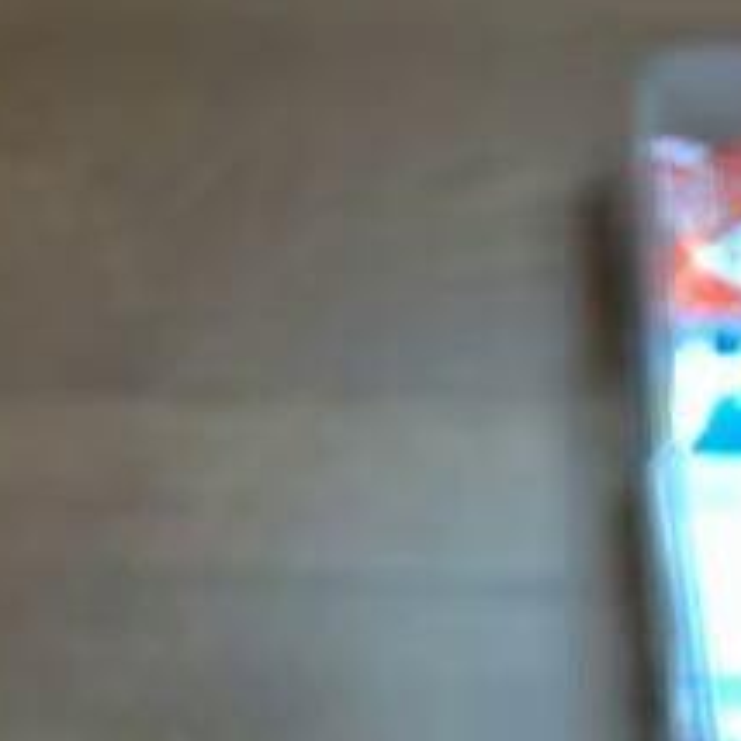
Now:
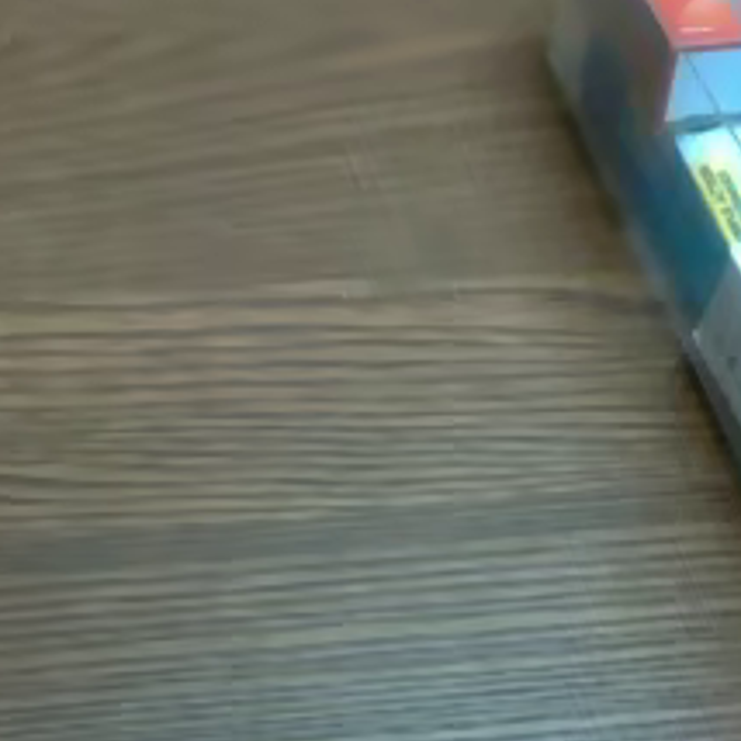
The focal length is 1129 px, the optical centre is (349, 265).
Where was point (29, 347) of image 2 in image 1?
[242, 442]
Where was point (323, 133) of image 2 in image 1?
[435, 274]
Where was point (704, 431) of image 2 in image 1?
[629, 539]
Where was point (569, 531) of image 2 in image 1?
[529, 597]
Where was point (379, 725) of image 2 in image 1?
[405, 695]
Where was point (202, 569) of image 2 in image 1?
[327, 597]
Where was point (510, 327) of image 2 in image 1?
[527, 450]
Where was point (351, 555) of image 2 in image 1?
[406, 598]
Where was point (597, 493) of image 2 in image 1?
[552, 574]
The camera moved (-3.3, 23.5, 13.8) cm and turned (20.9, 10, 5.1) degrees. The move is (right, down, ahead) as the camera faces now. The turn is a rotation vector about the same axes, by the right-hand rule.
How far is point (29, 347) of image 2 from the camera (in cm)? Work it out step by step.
In image 1: (242, 442)
Lens distortion: small
Corrected for the turn = (242, 442) rotated by (-20.9, -10, -5.1) degrees = (45, 949)
Disparity in y = 949 − 347 = 602 px
Pixels from centre = 949 − 265 = 684 px
Depth = (focal length × move down − pixels from centre × move ahead) / disparity = (1129 × 23.5 − 684 × 13.8) / 602 = (26531.5 − 9439.2) / 602 = 17092.3 / 602 = 28.4 cm
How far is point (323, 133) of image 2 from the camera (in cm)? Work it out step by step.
In image 1: (435, 274)
Lens distortion: small
Corrected for the turn = (435, 274) rotated by (-20.9, -10, -5.1) degrees = (254, 708)
Disparity in y = 708 − 133 = 575 px
Pixels from centre = 708 − 265 = 443 px
Depth = (focal length × move down − pixels from centre × move ahead) / disparity = (1129 × 23.5 − 443 × 13.8) / 575 = (26531.5 − 6113.4) / 575 = 20418.1 / 575 = 35.5 cm
